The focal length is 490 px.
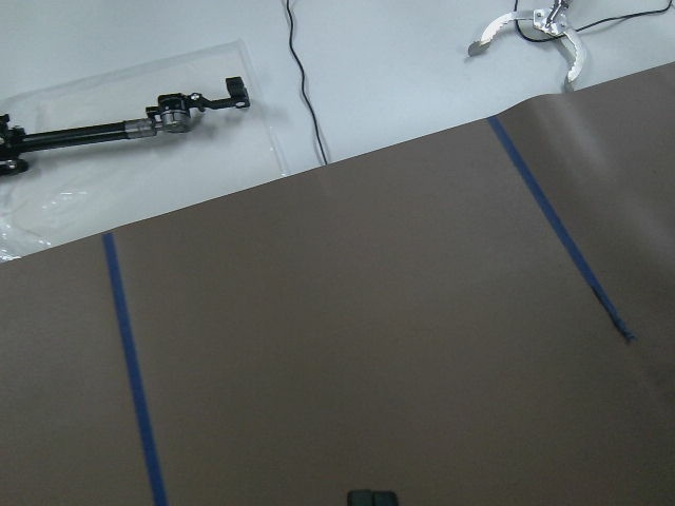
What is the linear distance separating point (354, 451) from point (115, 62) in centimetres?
61.6

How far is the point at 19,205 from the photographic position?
1.976ft

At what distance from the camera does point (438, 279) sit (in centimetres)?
43.9

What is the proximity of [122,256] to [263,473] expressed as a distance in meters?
0.231

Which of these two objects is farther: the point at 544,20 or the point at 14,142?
the point at 544,20

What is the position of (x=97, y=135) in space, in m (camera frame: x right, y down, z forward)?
(-0.298, -0.150, 0.608)

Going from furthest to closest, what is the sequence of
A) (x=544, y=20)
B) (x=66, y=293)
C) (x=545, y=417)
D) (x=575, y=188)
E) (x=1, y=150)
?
(x=544, y=20) → (x=1, y=150) → (x=575, y=188) → (x=66, y=293) → (x=545, y=417)

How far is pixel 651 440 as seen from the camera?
384mm

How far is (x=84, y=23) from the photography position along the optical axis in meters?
0.717

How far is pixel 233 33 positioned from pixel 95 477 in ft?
1.945

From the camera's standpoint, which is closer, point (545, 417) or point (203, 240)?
point (545, 417)

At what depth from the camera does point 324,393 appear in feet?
1.317

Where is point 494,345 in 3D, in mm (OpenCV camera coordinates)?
(132, 76, 416)

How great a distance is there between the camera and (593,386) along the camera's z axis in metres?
0.401

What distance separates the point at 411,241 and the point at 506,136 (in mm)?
156

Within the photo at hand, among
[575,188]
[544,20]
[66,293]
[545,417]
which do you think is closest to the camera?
[545,417]

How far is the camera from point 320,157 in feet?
2.038

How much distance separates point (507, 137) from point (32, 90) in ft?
2.054

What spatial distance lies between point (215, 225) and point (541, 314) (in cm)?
30.5

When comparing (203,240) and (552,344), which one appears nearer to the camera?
(552,344)

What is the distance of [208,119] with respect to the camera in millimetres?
646

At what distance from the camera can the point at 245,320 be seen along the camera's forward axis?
427 millimetres

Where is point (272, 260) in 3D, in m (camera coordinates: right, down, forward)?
(-0.060, 0.005, 0.448)
